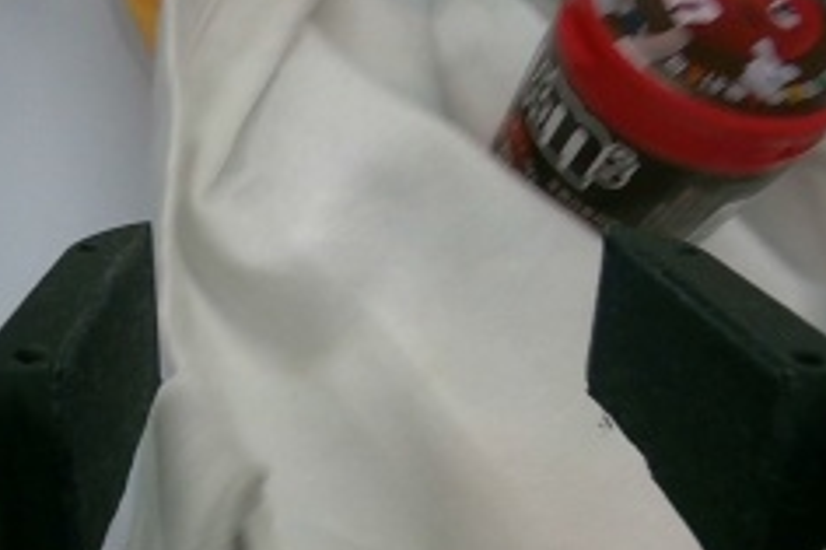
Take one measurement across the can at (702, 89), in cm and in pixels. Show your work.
Physical size ≈ 5.7 cm
Opposite edges: (563, 9), (809, 150)
Size in pixels = √((809 − 563)² + (150 − 9)²) = 284 px
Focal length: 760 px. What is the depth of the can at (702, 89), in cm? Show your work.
Distance = focal length × physical size / size in pixels = 760 × 5.7 / 284 = 15.3 cm
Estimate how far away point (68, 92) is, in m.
0.229
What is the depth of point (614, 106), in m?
0.159
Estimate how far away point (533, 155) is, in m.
0.191
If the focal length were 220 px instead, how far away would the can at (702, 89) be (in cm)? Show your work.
Distance = focal length × physical size / size in pixels = 220 × 5.7 / 284 = 4.4 cm
